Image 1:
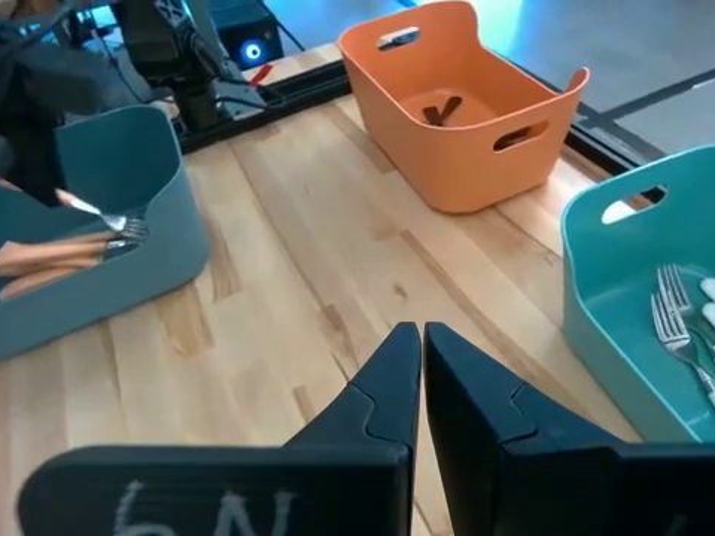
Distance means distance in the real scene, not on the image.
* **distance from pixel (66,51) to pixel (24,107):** 2.1 inches
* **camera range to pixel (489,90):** 24.1 inches
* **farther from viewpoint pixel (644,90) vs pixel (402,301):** pixel (644,90)
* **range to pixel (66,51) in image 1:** 15.1 inches
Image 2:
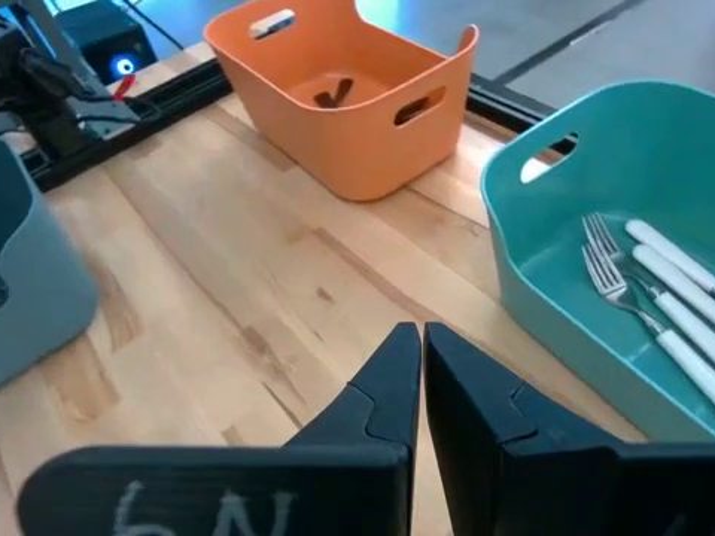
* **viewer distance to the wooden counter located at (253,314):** 16.4 inches
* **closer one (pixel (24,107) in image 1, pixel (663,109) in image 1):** pixel (24,107) in image 1
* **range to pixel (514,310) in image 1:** 16.5 inches
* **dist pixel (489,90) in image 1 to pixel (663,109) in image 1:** 72.6 inches
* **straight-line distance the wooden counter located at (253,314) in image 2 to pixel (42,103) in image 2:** 14.2 inches
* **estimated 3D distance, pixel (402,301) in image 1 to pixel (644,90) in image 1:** 88.5 inches
